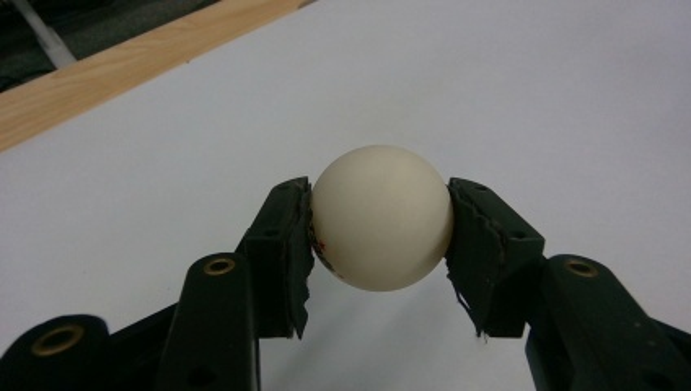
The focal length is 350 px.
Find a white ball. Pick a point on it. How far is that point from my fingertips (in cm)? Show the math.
Where the fingertips would meet: pixel (377, 216), depth ≈ 11.2 cm
White ball: pixel (382, 209), depth ≈ 8.9 cm
Forward = object depth − fingertip depth = 8.9 − 11.2 = -2.3 cm
Right of the fingertips ≈ -0.1 cm
Down from the fingertips ≈ -0.3 cm
Distance = √(forward² + right² + down²) = √((-2.3)² + (-0.1)² + (-0.3)²) = 2.3 cm
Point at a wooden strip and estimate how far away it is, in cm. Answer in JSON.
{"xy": [54, 98], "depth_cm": 27.8}
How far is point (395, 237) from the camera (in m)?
0.089
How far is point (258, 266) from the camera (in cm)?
7.4
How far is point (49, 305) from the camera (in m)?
0.164
